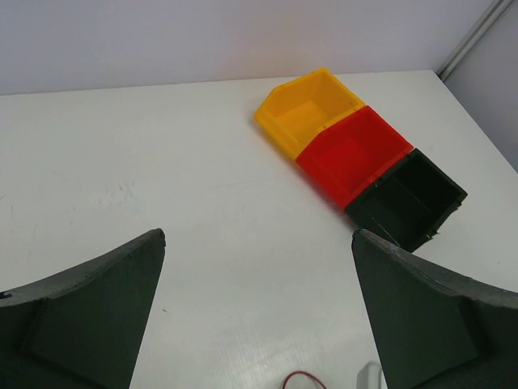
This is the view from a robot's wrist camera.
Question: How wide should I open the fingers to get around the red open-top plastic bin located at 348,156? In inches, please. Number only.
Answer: 4.9

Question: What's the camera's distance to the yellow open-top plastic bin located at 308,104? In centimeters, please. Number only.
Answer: 68.1

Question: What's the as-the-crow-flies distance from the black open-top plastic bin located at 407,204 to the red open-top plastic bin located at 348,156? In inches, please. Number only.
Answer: 5.7

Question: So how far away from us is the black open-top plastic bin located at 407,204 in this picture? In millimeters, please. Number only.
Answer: 597

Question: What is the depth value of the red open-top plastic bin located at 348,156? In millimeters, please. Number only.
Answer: 630

